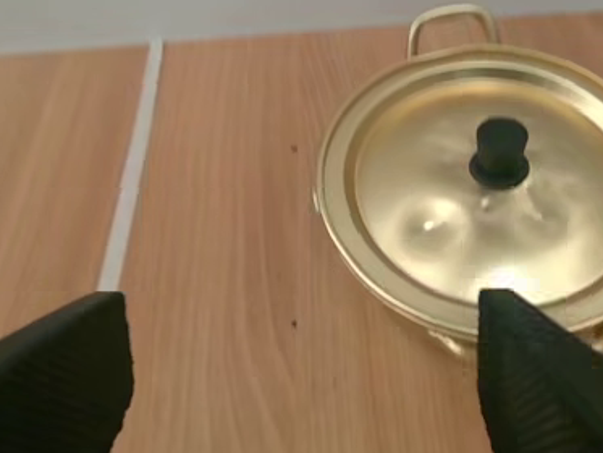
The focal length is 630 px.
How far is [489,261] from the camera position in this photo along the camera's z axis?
0.27 meters

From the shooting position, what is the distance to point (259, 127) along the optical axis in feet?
1.40

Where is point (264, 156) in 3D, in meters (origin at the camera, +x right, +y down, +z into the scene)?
(-0.023, -0.046, 0.412)

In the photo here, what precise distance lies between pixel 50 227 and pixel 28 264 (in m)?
0.03

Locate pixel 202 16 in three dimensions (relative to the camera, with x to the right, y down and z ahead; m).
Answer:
(-0.073, -0.156, 0.465)

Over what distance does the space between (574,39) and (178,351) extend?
0.34 meters

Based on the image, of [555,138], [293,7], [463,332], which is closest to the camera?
[463,332]

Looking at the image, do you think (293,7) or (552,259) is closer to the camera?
(552,259)

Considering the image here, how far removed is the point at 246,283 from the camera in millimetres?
364

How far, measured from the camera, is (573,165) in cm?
28.7

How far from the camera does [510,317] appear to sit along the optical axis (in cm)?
10.1

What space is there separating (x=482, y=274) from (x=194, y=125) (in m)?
0.24

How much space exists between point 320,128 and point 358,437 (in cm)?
19.7

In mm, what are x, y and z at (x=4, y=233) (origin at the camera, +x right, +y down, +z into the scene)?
(-181, 3, 407)

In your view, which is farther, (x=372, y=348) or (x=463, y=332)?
(x=372, y=348)

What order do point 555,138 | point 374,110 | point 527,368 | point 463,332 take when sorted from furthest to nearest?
point 374,110 > point 555,138 > point 463,332 > point 527,368

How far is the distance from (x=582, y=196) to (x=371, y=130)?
0.359ft

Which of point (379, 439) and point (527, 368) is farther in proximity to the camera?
point (379, 439)

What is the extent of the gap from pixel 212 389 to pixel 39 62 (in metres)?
0.30

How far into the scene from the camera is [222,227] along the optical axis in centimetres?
38.7

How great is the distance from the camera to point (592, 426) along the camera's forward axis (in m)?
0.07

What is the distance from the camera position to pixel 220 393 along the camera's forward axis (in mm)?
332

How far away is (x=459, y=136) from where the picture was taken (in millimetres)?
305
